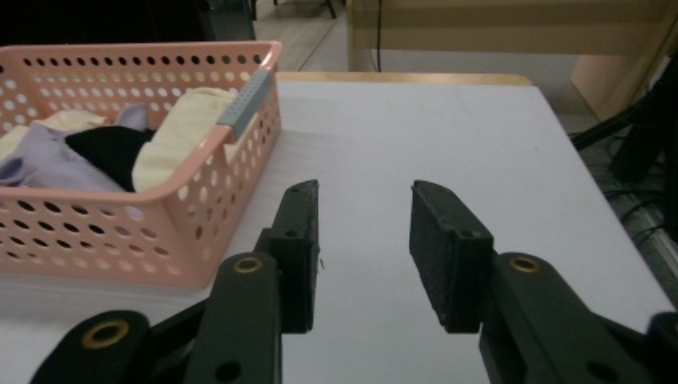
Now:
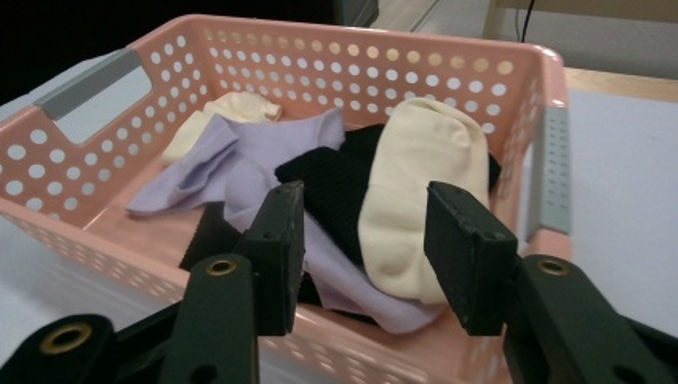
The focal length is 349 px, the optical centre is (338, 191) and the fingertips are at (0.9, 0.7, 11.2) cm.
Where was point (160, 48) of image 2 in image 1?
out of view
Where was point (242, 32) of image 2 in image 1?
[58, 57]
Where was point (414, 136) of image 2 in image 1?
[196, 113]
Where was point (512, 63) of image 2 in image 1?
[260, 54]
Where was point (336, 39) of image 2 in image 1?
[136, 53]
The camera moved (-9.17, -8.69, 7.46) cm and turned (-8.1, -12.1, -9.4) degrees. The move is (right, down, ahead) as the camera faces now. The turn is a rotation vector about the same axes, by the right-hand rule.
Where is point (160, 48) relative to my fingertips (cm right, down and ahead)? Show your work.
In image 1: out of view, so can't triangulate
Depth by eye ≈ 27.9 cm
Right of the camera ≈ -14.4 cm
Down from the camera ≈ -11.5 cm
From the fingertips = (right, down, depth) - fingertips = (-14.4, -11.5, 27.9) - (0.9, 0.7, 11.2) = (-15.3, -12.2, 16.7) cm
Would the fingertips close on that exact spot? no
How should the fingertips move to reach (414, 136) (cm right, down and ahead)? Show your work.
In image 1: (196, 113)
Lens distortion: small
Without the rotation = (196, 113) rotated by (8.1, 12.1, 9.4) degrees = (290, 49)
Shift in x = 290 - 414 = -124 px
Pixels from centre = 290 - 338 = -48 px
Depth = (focal length · move right - pixels from centre · move ahead) / shift = (349 · (-9.17) - (-48) · 7.46) / (-124) = (-3200.33 - (-358.08)) / (-124) = -2842.25 / (-124) = 22.9 cm
Right of the camera = (x - centre x) · depth / focal length = (414 - 338) · 22.9 / 349 = 5.0 cm
Down from the camera = (y - centre y) · depth / focal length = (136 - 191) · 22.9 / 349 = -3.6 cm
From the fingertips = (right, down, depth) - fingertips = (5.0, -3.6, 22.9) - (0.9, 0.7, 11.2) = (4.1, -4.3, 11.7) cm
Would the fingertips close on that exact spot? no
